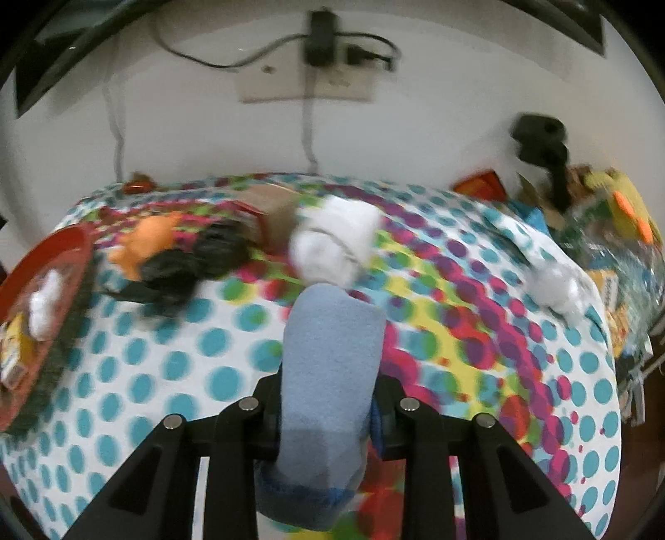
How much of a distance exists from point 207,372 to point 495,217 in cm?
31.2

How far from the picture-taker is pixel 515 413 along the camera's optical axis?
124mm

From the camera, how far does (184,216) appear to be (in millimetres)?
275

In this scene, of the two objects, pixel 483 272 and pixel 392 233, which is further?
pixel 392 233

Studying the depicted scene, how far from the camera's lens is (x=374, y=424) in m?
0.080

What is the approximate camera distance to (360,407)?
3.33 inches

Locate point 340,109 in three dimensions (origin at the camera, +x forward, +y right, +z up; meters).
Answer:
(0.265, 0.016, 0.224)

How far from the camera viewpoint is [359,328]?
0.093 m

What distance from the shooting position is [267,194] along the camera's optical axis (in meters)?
0.214

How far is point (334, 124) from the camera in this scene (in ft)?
0.922

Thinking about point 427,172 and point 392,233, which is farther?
point 427,172

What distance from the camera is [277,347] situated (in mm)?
165

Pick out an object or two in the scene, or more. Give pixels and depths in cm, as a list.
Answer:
- cloth (166, 352): 15.6 cm

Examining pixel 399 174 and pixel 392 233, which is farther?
pixel 399 174

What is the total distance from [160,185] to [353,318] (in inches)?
17.41

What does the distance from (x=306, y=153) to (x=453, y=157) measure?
0.674ft

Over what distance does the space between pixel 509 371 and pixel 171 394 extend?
23.9 cm

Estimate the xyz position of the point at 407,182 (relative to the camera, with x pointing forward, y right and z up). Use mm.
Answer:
(331, 114, 150)
